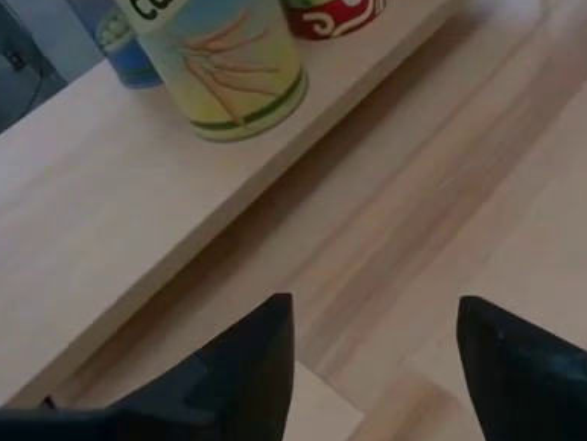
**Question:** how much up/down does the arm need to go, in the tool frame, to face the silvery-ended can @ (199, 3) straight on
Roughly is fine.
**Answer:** 8 cm up

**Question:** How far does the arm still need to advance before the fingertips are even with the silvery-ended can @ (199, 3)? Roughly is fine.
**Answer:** about 11 cm

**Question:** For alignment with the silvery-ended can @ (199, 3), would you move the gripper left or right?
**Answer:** left

